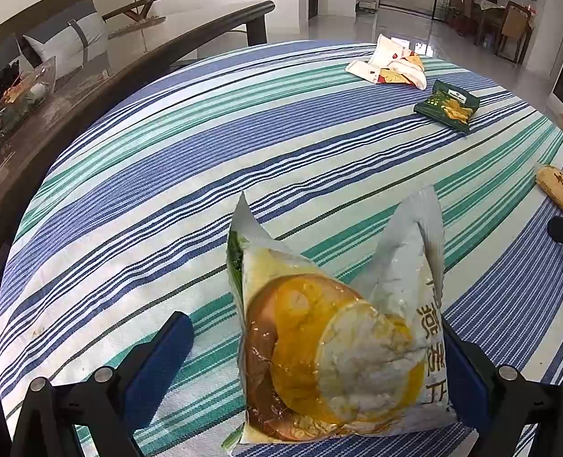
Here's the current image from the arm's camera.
Along the camera's viewing axis, the green cracker packet at pixel 447,106 is 7.6 inches out.
Between the surface at 296,45 and the silver bun bag at pixel 339,345, the one more in the foreground is the silver bun bag at pixel 339,345.
When the surface at 251,152 and the surface at 266,85 are compared by distance to the camera, the closer is the surface at 251,152.
The surface at 353,205 appears at a camera distance of 5.9 inches.
